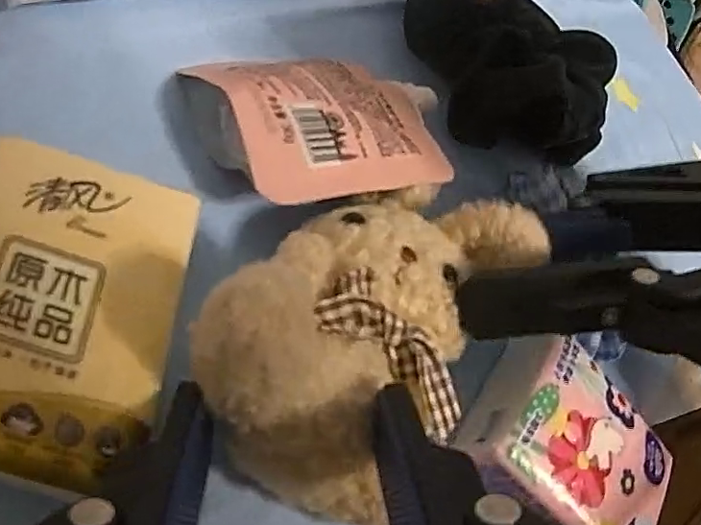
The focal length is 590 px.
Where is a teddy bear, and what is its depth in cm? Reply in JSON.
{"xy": [301, 339], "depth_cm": 11.9}
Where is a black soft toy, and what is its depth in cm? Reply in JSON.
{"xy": [524, 79], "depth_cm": 19.2}
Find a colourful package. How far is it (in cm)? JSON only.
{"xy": [551, 434], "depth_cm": 14.4}
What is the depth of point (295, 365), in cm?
11.6
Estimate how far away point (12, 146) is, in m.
0.123
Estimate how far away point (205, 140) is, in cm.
17.3
